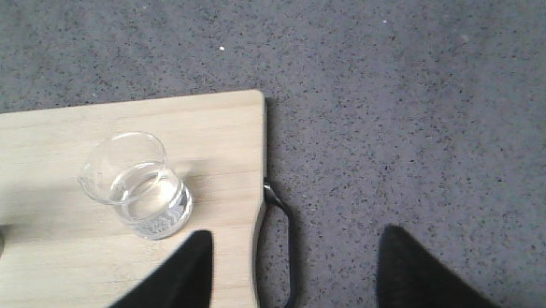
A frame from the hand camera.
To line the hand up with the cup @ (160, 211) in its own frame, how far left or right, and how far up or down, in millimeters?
left: 86 mm, down: 73 mm

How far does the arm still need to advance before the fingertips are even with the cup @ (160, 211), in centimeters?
15.4 cm

